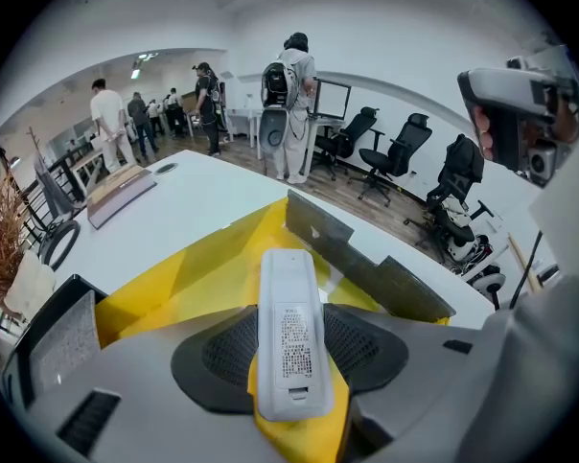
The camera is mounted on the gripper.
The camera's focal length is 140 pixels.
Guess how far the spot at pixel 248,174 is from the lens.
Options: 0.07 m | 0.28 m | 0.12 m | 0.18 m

0.28 m

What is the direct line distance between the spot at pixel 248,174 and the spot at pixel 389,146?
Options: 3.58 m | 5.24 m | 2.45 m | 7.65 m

2.45 m

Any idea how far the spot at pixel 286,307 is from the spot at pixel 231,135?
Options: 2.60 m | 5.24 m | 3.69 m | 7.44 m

3.69 m

